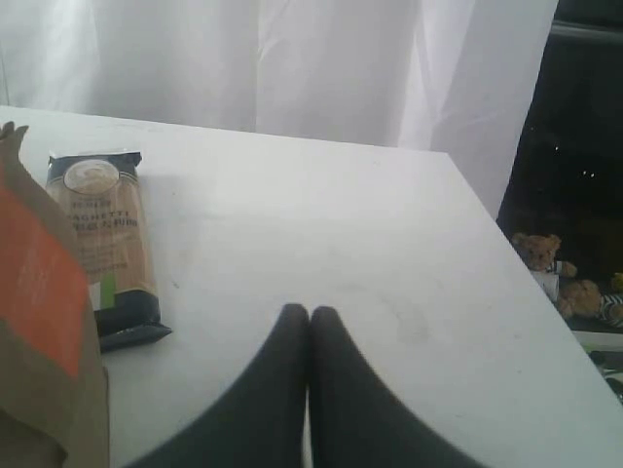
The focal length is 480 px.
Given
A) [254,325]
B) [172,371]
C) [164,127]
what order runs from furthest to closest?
[164,127] > [254,325] > [172,371]

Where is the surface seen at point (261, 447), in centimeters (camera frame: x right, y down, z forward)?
(-0.6, 3.0, 6.2)

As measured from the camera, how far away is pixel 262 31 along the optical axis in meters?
0.734

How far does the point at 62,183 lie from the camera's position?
47.4cm

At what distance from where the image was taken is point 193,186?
0.560 metres

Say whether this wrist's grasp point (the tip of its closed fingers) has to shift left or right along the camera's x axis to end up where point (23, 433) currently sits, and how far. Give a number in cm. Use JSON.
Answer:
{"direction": "left", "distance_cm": 11.5}

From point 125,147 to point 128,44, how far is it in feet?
0.665

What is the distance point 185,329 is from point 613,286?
61.74 inches

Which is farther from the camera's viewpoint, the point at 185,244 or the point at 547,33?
the point at 547,33

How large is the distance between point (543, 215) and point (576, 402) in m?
1.567

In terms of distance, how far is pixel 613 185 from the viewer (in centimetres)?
168.5

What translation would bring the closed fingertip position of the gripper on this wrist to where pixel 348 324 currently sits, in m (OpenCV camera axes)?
(0.032, 0.058, 0.271)

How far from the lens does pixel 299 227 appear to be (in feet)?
1.676

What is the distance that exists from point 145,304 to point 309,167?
0.345 metres

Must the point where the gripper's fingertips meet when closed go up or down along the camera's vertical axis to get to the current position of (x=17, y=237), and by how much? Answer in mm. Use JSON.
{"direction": "up", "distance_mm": 22}

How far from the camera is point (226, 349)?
0.352 meters

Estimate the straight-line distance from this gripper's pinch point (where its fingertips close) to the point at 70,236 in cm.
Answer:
18.6

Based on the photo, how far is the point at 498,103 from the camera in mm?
778

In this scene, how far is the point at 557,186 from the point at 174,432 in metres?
1.722

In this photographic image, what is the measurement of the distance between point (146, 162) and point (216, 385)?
0.358 m

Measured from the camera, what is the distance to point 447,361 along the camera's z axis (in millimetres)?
369

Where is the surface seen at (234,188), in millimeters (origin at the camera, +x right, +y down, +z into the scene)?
(-91, -30, 568)

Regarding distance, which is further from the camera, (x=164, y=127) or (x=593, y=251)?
(x=593, y=251)

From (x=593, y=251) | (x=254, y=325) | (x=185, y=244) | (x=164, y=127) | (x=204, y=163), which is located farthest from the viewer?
(x=593, y=251)

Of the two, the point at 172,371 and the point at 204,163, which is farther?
the point at 204,163

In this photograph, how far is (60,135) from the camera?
638 millimetres

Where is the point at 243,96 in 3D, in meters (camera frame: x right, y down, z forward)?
(-0.108, -0.191, 0.779)
